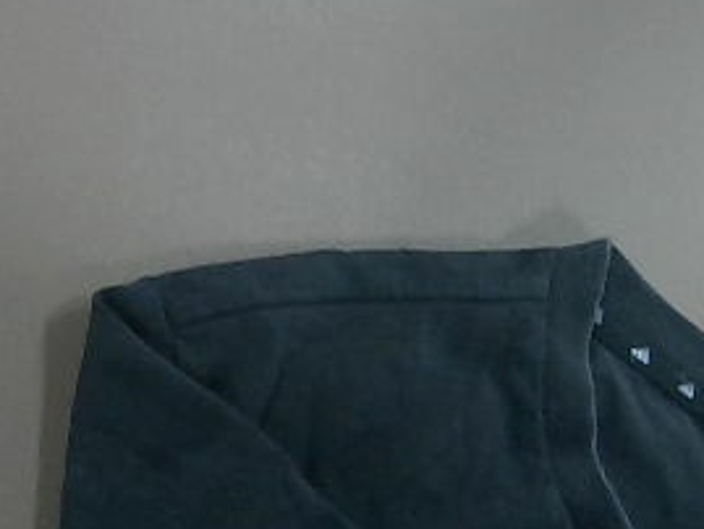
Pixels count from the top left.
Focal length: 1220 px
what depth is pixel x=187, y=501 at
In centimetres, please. I'd estimate 29.2 cm.
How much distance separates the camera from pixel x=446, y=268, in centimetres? That's 34.4 cm.
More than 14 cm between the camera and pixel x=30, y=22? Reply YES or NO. YES.
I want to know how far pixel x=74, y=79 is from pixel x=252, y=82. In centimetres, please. Around 5.0 cm.
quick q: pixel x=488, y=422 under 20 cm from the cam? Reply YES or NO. NO.
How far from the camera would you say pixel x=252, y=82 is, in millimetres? Approximately 323 mm.
